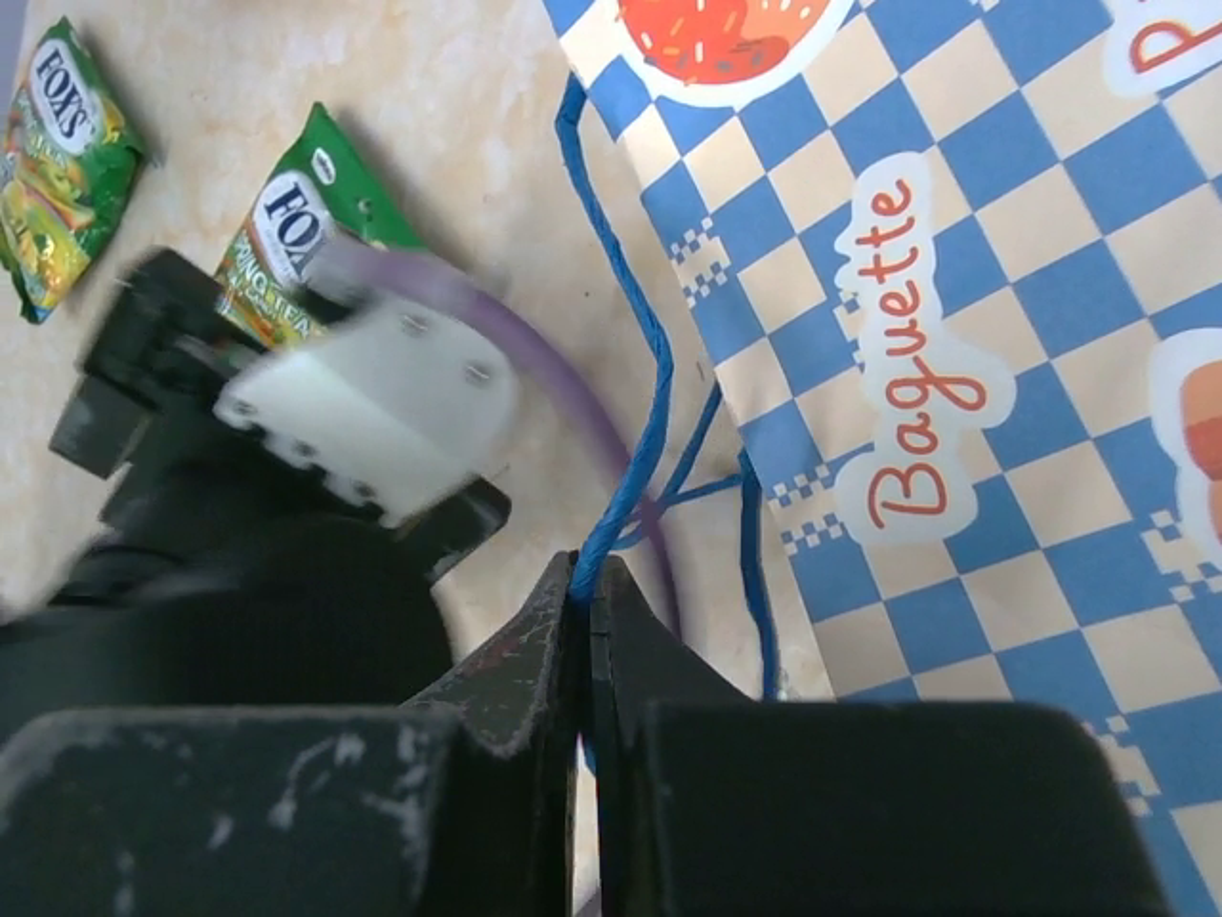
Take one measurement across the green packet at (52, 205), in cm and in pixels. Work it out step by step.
Physical size ≈ 15.8 cm
Endpoints: (21, 306), (97, 66)
Size in the image = sqrt((97 - 21)^2 + (306 - 66)^2) = 252 px
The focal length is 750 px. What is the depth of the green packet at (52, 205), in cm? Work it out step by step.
Depth = focal length * physical size / size in the image = 750 * 15.8 / 252 = 47.0 cm
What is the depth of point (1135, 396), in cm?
11.3
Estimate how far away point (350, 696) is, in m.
0.13
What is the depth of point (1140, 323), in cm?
11.2
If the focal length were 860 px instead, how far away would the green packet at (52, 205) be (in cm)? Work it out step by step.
Depth = focal length * physical size / size in the image = 860 * 15.8 / 252 = 53.9 cm
